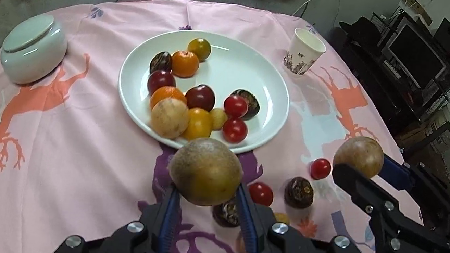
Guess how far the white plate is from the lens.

36.4 centimeters from the camera.

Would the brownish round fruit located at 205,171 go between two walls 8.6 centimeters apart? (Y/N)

Y.

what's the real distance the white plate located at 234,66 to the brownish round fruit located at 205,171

That's roughly 29.8 centimeters.

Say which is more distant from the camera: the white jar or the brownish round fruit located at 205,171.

I'd go with the white jar.

